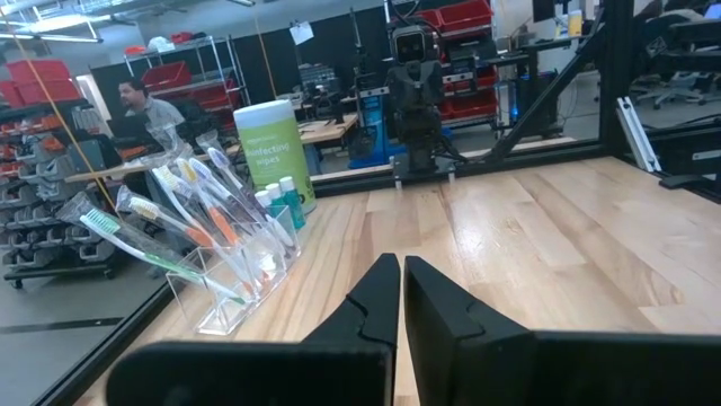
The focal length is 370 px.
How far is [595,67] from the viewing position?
0.706m

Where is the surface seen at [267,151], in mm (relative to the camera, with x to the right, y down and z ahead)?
(-169, -96, 643)

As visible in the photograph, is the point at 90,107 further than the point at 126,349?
Yes

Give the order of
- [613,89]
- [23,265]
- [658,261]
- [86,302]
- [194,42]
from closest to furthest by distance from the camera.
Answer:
[658,261] < [613,89] < [86,302] < [23,265] < [194,42]

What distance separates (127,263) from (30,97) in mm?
1275

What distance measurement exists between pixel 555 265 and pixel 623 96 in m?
0.441

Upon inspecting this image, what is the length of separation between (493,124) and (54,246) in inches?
158.75

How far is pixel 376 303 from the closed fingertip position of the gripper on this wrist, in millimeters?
38

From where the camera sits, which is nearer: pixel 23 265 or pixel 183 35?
pixel 23 265

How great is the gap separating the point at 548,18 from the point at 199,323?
406.2 centimetres

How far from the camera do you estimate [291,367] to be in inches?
1.42

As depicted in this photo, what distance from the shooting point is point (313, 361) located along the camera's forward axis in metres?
0.036

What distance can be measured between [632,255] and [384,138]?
2.244 m

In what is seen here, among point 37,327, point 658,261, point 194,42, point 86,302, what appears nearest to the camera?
point 658,261

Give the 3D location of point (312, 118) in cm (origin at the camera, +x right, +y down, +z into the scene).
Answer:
(-35.3, -60.4, 253.1)

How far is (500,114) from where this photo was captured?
3747mm

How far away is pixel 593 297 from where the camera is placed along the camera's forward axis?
34.7cm

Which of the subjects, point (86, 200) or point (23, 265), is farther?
point (23, 265)

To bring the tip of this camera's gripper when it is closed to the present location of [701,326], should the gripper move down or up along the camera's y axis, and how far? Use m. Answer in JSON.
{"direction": "down", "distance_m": 0.079}

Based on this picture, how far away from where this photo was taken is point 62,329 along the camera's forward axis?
2084mm

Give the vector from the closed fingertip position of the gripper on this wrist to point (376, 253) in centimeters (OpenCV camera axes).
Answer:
(0.8, 4.6, 40.1)

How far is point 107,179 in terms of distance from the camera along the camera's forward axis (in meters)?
2.479

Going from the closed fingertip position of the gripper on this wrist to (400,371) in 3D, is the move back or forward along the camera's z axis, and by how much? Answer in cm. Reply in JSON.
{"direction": "forward", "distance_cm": 20.0}

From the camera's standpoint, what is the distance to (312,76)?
14.012 ft

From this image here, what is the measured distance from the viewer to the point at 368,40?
3.908 m

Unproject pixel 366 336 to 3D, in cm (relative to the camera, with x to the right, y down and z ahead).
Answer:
(0.1, 2.2, 6.0)

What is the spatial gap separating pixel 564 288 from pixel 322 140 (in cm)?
172.3
